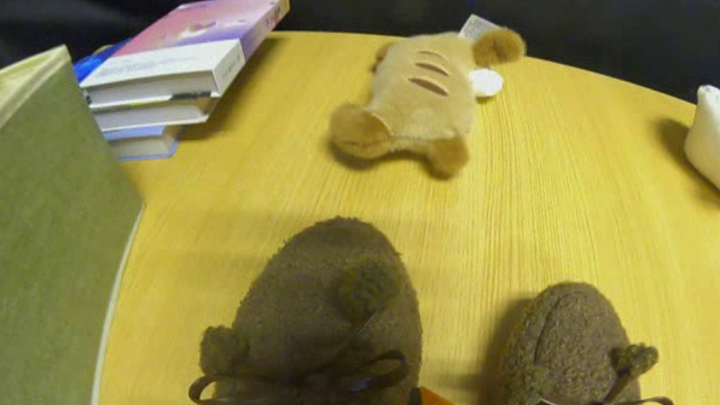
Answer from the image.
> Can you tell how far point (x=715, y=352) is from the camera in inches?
7.7 inches, roughly.
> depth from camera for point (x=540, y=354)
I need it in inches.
It's roughly 6.7 inches from the lens.
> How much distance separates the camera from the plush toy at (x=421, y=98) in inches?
12.4 inches, roughly.
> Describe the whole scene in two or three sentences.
A yellowish wooden table with a curved far edge holds a tan plush toy with darker brown stripes, lying near the middle of the far side. A stack of books sits at the upper left, a green book-like object stands at the left edge, and part of a white object shows at the right. Two fuzzy dark brown shapes with small knobs and thin dark bows fill the bottom of the view.
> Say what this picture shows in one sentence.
It shows a wooden table with a tan striped plush toy, some books and two fuzzy dark brown objects in the foreground.
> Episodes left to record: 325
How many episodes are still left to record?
325 episodes
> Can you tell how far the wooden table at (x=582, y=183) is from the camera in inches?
Close to 12.8 inches.
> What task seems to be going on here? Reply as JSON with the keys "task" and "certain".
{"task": "possibly handling or sorting plush toys and books on a table", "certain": false}
